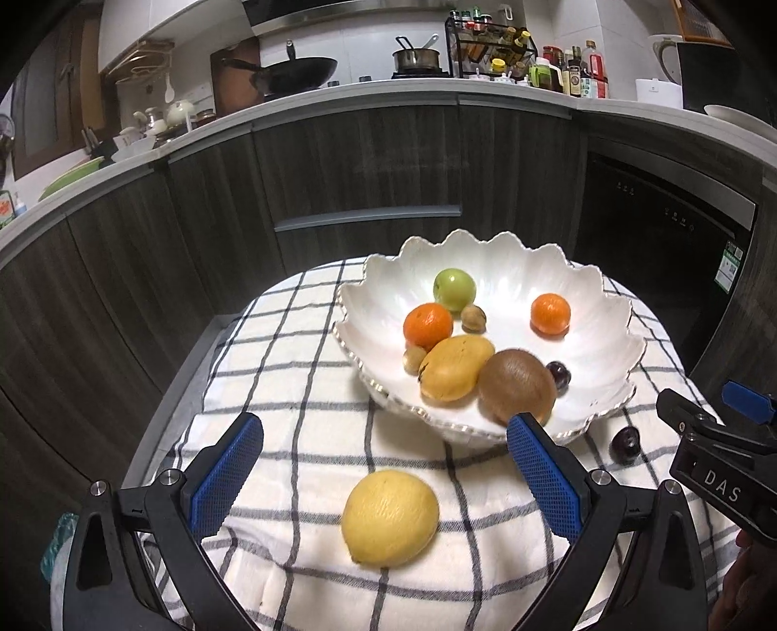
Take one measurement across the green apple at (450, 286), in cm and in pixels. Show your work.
Physical span ≈ 4.8 cm
Edge pixels: (436, 275), (471, 303)
Apparent span = √((471 - 436)² + (303 - 275)²) = 45 px
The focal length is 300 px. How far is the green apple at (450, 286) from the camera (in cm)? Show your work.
Depth = focal length × physical span / apparent span = 300 × 4.8 / 45 = 32.0 cm
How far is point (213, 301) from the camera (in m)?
1.074
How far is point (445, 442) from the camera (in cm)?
22.1
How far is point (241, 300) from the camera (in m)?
1.070
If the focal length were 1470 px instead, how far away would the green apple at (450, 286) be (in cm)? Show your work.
Depth = focal length × physical span / apparent span = 1470 × 4.8 / 45 = 156.8 cm
